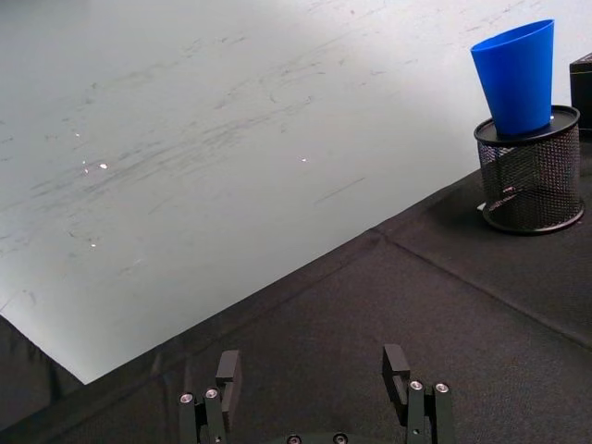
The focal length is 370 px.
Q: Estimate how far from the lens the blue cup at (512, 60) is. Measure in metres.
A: Depth: 0.296 metres.
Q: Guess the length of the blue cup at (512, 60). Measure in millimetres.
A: Roughly 93 millimetres.
